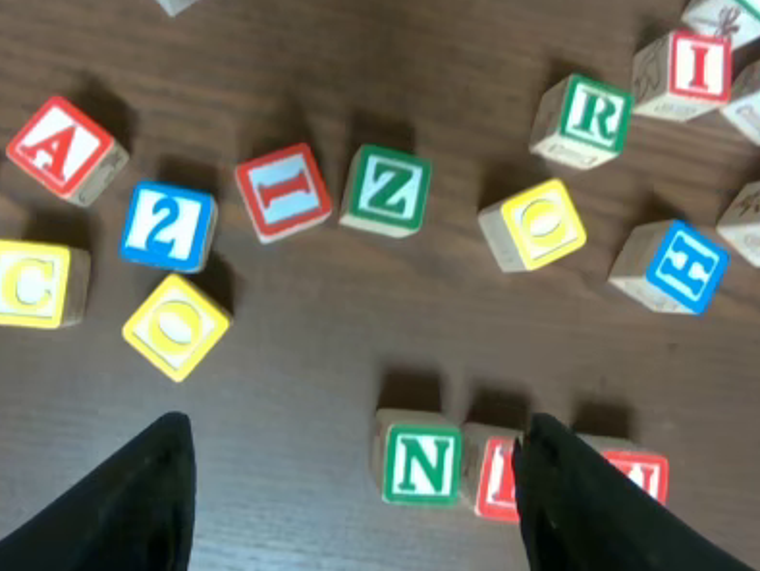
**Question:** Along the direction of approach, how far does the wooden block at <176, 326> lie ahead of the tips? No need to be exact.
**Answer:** 123 millimeters

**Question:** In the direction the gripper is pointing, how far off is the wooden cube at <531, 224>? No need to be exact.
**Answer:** 160 millimeters

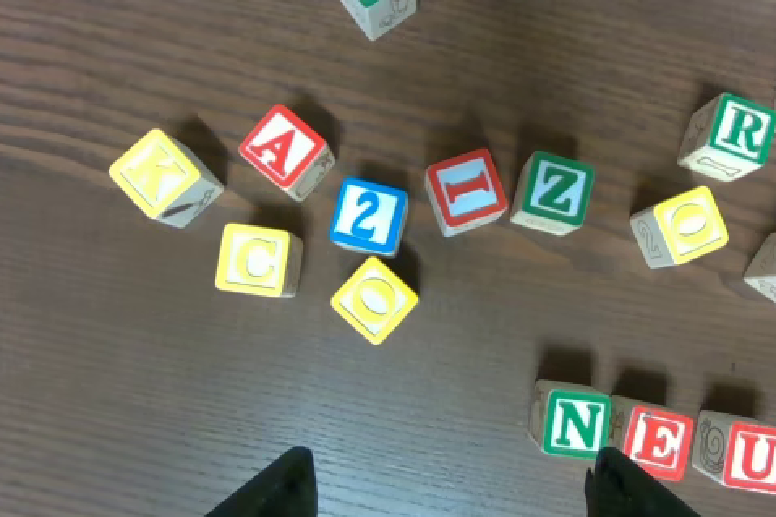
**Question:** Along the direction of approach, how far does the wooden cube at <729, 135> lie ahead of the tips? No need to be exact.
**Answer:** 186 millimeters

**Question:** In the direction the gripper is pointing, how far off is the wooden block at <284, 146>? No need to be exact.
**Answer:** 169 millimeters

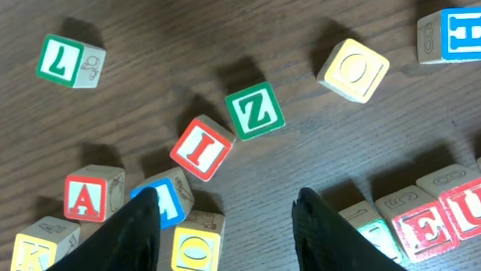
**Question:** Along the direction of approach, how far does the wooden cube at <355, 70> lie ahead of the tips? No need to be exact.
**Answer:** 108 millimeters

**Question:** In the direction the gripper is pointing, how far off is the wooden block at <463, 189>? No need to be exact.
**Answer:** 73 millimeters

